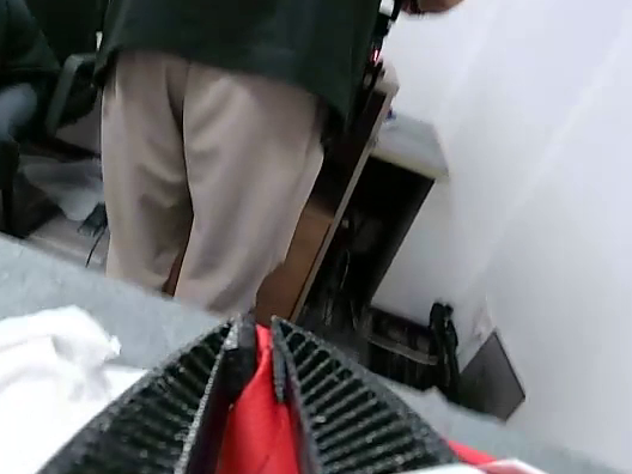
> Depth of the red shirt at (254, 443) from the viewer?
4.9 inches or so.
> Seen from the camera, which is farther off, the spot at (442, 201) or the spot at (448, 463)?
The spot at (442, 201), it's more distant.
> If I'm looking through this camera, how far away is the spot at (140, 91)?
Somewhere near 28.6 inches.
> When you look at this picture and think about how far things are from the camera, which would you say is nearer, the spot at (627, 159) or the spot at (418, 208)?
The nearer one is the spot at (627, 159).
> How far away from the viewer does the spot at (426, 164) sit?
It's about 45.9 inches away.
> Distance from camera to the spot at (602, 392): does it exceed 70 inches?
No.
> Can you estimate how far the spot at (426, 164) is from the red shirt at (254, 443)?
It's about 42.8 inches.
